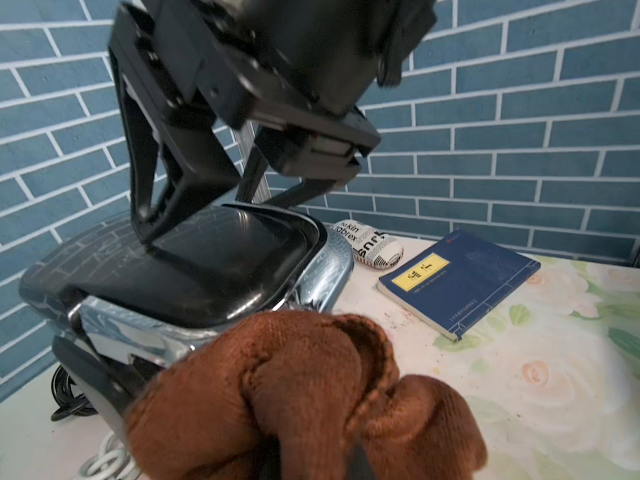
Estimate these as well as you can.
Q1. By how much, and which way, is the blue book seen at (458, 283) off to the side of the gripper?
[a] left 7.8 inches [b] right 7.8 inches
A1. b

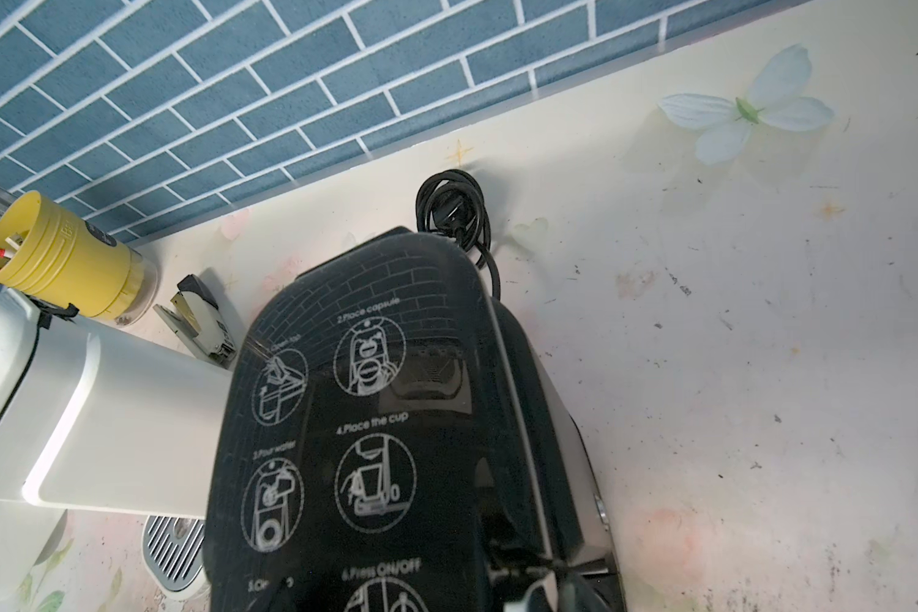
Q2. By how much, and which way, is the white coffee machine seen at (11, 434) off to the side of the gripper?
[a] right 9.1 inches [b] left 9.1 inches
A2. b

